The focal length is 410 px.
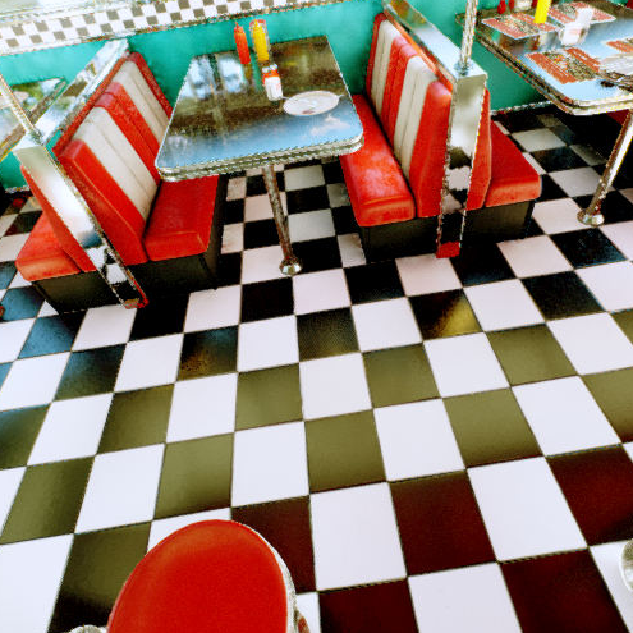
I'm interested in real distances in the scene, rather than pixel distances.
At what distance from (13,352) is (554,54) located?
3624mm

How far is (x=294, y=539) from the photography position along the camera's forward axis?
1.68 m

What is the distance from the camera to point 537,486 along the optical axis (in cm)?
167

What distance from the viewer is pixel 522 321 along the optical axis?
2.18 m

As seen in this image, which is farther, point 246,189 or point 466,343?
point 246,189

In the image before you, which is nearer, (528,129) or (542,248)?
(542,248)

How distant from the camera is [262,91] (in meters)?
2.37

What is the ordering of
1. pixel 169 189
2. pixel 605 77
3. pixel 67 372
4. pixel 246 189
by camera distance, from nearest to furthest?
pixel 605 77
pixel 67 372
pixel 169 189
pixel 246 189

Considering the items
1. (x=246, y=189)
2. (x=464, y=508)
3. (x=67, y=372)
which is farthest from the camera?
(x=246, y=189)

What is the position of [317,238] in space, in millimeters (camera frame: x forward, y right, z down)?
(2848, 13, -558)

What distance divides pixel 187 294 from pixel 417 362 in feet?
4.94

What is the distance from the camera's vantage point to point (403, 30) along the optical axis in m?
2.46

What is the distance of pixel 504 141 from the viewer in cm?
250

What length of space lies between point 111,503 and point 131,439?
0.94ft

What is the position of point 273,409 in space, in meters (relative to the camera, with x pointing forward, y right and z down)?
(2.05, -0.21, 0.45)

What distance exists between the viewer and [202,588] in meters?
0.88

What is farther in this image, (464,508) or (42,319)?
(42,319)

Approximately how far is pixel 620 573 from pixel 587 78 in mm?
2185

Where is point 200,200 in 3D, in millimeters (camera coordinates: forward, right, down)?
(2528, -721, -733)

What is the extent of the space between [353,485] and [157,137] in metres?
2.60

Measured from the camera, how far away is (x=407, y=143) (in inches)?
90.6

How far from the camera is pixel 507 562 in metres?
1.53

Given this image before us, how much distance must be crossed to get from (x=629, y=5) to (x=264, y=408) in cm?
397
